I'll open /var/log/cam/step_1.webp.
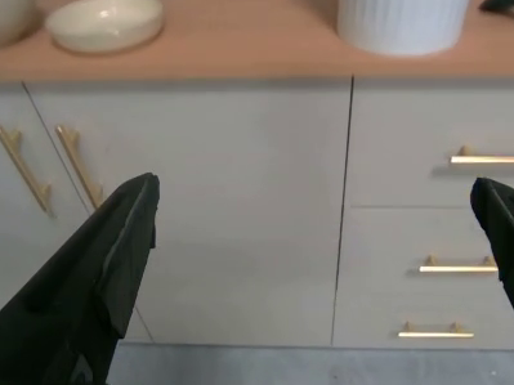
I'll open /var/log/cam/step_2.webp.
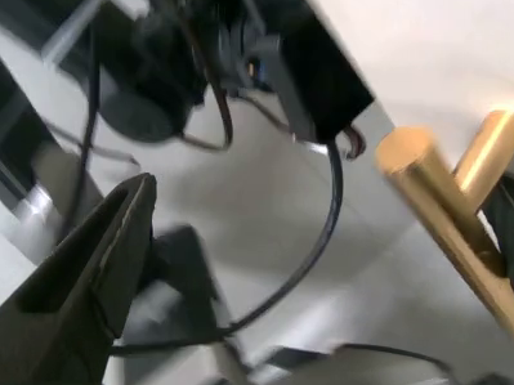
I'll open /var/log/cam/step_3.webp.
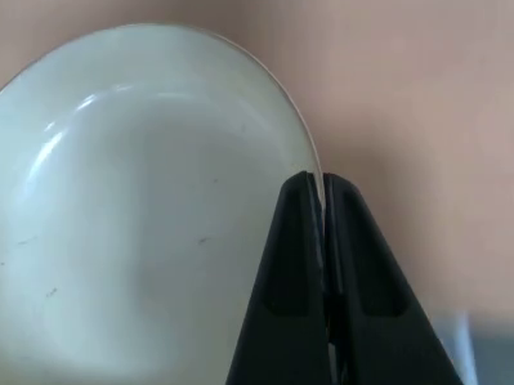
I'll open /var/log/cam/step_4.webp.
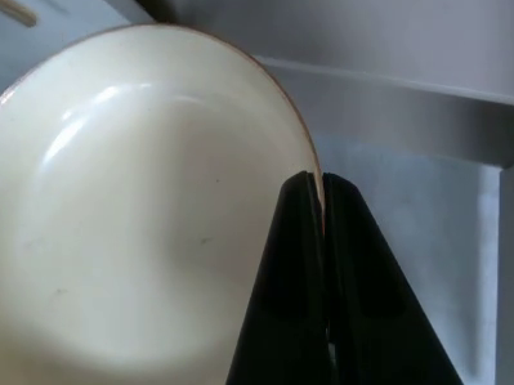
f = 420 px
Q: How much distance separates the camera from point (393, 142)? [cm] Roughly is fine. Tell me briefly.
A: About 62 cm.
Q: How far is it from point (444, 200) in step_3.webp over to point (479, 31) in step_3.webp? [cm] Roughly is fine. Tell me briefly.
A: Close to 8 cm.
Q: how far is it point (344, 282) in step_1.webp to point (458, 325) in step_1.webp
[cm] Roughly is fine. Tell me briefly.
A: 27 cm
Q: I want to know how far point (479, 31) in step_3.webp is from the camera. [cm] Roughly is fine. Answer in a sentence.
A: It's roughly 17 cm from the lens.
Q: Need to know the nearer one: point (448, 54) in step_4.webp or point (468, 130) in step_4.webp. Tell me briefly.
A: Closer: point (448, 54) in step_4.webp
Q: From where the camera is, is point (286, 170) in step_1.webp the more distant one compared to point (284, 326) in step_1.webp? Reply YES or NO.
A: NO
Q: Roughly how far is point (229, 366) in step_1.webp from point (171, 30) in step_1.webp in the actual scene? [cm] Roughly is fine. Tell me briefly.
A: About 73 cm.
